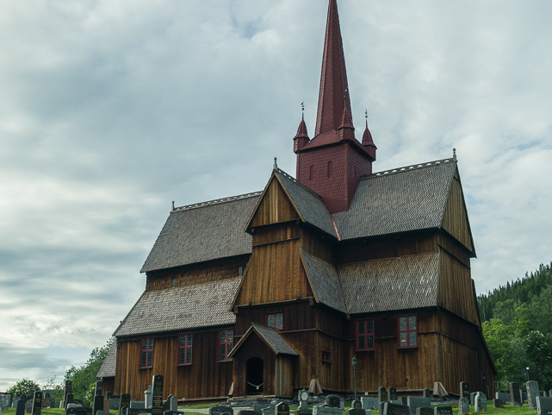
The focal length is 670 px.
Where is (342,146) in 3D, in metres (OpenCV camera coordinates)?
(4.33, -3.98, 43.75)

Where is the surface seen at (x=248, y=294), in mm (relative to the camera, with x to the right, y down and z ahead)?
(-1511, 4788, 36824)

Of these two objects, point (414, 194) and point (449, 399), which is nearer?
point (449, 399)

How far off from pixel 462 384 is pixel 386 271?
8244 millimetres

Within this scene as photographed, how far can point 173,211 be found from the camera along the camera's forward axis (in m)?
48.4

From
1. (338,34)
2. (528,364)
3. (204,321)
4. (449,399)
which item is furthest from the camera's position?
(528,364)

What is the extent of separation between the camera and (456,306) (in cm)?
3758

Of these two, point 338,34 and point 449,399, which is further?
point 338,34

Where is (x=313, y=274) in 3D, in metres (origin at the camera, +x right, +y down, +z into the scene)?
(2.02, 3.58, 35.65)

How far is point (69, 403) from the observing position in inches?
1546

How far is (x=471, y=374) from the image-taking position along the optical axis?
126 ft

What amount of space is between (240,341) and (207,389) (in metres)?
5.78

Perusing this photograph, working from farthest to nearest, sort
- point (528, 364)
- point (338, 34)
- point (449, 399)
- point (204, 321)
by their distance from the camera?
point (528, 364) → point (338, 34) → point (204, 321) → point (449, 399)

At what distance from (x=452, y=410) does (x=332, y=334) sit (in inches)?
376

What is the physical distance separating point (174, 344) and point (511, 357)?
42056 mm

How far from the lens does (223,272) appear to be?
138ft

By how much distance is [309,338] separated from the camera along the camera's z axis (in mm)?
34132

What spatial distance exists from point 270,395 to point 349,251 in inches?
410

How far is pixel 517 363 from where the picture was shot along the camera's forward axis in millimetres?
66540

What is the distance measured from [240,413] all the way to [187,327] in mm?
19337

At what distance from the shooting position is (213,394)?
37.8m

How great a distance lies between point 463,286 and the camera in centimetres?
3973

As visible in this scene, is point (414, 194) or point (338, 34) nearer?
point (414, 194)
